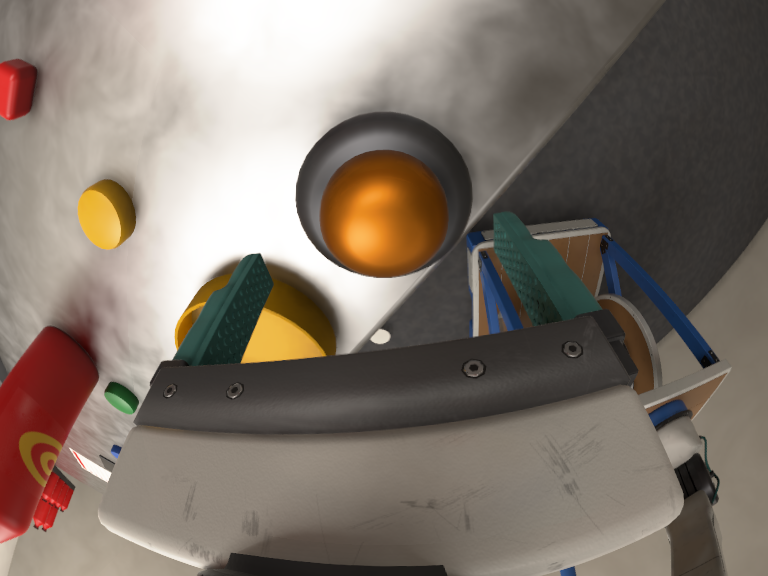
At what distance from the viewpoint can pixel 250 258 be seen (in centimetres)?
14.7

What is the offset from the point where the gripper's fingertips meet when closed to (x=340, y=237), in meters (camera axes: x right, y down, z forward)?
(-0.019, -0.009, 0.020)

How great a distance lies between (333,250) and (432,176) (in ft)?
0.23

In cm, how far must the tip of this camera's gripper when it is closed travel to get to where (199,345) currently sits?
8.8

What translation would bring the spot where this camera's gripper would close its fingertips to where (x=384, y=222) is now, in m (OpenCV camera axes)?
(0.004, -0.015, 0.012)

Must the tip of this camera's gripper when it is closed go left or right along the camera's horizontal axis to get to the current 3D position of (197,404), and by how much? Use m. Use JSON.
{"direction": "left", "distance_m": 0.038}

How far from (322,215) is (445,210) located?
0.219 feet

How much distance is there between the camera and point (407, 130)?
0.557ft

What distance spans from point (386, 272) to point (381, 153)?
67mm

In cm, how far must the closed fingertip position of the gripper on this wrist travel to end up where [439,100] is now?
10.8

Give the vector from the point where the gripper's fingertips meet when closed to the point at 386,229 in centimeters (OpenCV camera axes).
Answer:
(0.5, -1.2, 1.4)

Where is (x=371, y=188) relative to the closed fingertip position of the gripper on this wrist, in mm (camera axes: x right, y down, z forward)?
(-2, -31, 5)

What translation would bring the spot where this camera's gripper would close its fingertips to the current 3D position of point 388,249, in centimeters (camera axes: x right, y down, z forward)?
(0.6, -0.2, 2.1)

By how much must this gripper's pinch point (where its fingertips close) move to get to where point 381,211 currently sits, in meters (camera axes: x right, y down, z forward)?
(0.002, -0.020, 0.008)

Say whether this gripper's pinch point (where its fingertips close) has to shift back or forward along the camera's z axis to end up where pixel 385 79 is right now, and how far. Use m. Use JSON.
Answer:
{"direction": "forward", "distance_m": 0.019}

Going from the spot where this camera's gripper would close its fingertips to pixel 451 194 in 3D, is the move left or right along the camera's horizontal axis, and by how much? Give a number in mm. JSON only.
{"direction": "right", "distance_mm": 44}

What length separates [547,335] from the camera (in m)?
0.06

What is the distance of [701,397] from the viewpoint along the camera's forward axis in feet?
1.61

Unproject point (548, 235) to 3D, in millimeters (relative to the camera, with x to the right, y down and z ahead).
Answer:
(561, -179, 1011)

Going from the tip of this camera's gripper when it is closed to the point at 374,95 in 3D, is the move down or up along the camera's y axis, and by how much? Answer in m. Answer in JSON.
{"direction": "up", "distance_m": 0.100}
